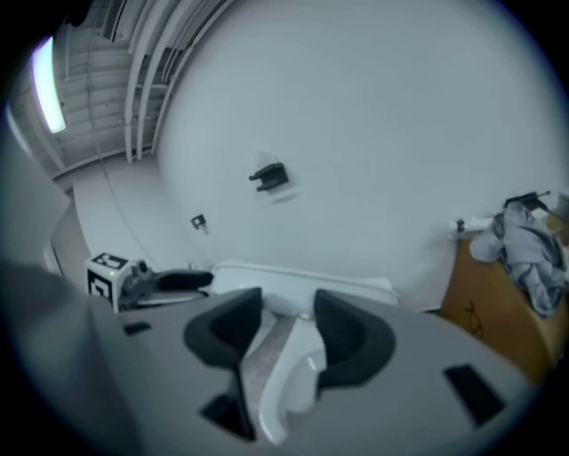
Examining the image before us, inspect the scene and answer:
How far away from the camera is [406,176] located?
1.268 ft

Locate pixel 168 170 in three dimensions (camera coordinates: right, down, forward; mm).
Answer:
(-1765, -782, 1504)

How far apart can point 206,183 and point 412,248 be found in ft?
4.815

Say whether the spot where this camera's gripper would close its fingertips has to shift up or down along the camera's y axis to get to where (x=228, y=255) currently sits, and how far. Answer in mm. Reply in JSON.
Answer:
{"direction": "down", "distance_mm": 287}

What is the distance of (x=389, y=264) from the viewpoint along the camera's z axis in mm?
544

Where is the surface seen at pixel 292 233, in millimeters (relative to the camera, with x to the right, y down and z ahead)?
(23, 60, 775)

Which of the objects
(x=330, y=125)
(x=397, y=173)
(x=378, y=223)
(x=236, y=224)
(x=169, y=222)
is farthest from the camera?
(x=169, y=222)

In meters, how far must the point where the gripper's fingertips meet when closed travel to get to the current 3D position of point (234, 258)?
1.349

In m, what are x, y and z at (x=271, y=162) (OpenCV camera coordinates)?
(-0.082, -0.302, 0.625)

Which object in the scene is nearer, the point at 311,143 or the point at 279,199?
the point at 311,143

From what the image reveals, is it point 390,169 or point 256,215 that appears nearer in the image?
point 390,169

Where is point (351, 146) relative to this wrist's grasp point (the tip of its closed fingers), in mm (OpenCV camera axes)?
(254, -353, 343)

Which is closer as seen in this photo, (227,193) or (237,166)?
(237,166)

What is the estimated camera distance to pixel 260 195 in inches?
30.86

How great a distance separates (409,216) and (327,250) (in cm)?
42.2

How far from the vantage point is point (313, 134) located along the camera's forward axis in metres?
0.500

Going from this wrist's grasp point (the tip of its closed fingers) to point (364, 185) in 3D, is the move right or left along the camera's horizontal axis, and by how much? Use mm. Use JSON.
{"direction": "right", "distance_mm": 316}

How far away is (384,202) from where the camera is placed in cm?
46.7

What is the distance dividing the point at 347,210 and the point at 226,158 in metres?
0.821

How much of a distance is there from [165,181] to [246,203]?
6.765 feet

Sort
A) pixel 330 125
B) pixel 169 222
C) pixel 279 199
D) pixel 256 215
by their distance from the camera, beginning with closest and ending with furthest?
pixel 330 125 < pixel 279 199 < pixel 256 215 < pixel 169 222

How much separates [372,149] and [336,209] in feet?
0.956

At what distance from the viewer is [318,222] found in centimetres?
65.8

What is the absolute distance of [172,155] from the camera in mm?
1279

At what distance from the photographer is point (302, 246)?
771 mm

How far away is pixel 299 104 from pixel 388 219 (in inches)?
24.52

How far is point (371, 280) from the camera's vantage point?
516 mm
